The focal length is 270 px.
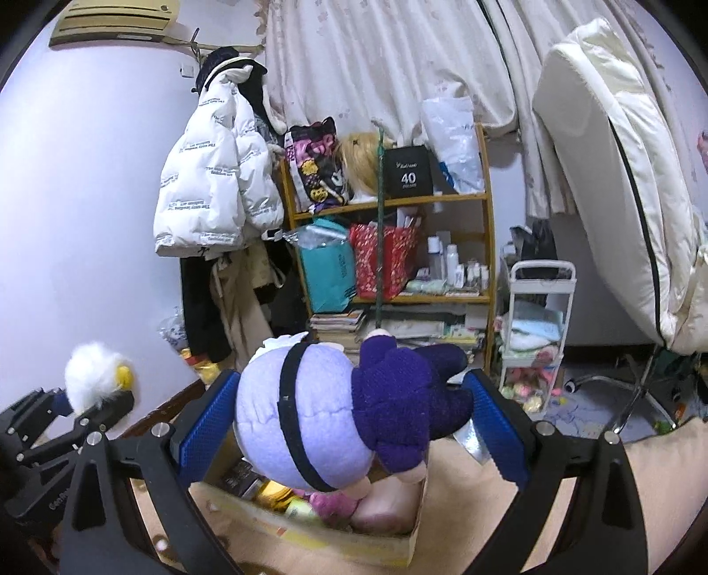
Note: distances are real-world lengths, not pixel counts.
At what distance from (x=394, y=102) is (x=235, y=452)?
1.093m

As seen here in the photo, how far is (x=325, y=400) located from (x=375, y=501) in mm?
212

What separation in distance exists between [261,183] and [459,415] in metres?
0.901

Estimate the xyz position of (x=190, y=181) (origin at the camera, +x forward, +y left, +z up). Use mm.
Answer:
(660, 479, 332)

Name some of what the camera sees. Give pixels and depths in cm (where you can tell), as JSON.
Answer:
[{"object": "upright mattress", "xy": [620, 177]}, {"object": "pom-pom", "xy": [95, 376]}, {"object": "white trolley", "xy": [536, 332], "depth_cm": 65.9}]

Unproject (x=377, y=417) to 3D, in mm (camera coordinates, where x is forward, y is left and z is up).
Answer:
(85, -8, -42)

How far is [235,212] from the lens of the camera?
74.1cm

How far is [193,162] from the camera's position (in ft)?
2.173

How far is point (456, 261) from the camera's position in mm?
912

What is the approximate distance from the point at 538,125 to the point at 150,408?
6.450 ft

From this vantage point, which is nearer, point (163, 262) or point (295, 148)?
point (295, 148)

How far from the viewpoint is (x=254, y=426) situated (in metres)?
0.088

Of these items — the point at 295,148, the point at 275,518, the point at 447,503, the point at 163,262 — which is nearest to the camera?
the point at 275,518

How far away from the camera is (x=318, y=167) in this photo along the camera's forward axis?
86.1 cm

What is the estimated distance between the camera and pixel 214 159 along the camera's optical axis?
2.265 feet

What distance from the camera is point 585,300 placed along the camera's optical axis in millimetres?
855

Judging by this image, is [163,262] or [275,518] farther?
[163,262]

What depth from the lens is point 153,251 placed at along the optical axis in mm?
968
